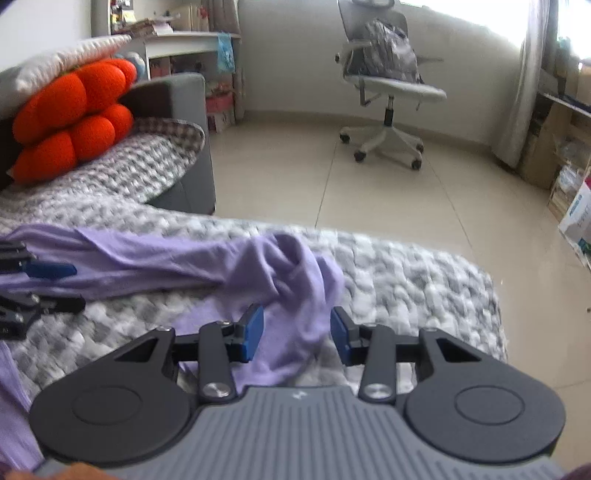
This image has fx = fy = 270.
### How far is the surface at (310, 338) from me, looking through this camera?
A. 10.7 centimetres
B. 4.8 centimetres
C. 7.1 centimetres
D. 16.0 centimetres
D

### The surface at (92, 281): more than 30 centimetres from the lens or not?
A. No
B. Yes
A

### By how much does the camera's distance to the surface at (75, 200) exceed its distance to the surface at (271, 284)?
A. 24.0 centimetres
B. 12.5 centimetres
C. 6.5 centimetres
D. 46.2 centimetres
B

